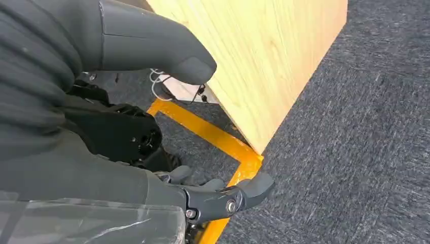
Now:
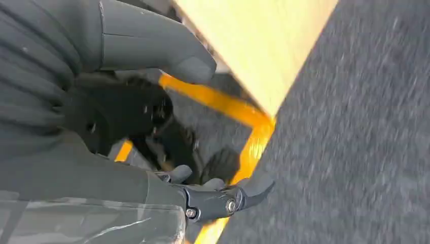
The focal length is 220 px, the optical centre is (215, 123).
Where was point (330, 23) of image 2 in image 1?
[320, 69]
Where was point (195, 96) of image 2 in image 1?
[186, 124]
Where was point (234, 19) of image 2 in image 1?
[231, 60]
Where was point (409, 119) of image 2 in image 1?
[390, 167]
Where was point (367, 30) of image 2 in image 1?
[353, 80]
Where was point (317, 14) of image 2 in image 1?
[308, 61]
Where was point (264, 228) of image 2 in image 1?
out of view
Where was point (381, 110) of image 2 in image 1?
[363, 156]
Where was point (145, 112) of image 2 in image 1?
[133, 141]
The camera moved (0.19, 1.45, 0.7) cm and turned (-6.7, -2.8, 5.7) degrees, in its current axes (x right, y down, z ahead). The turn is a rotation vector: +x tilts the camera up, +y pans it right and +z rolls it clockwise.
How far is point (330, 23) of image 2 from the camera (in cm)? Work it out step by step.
In image 1: (320, 69)
Lens distortion: small
Corrected for the turn = (320, 69) rotated by (6.7, 2.8, -5.7) degrees = (330, 27)
Shift in y = 27 - 23 = 4 px, too small to triangulate
Estimated depth ≈ 67.9 cm
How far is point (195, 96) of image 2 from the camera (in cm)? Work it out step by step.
In image 1: (186, 124)
Lens distortion: small
Corrected for the turn = (186, 124) rotated by (6.7, 2.8, -5.7) degrees = (196, 101)
Shift in y = 101 - 96 = 5 px, too small to triangulate
Estimated depth ≈ 85.8 cm
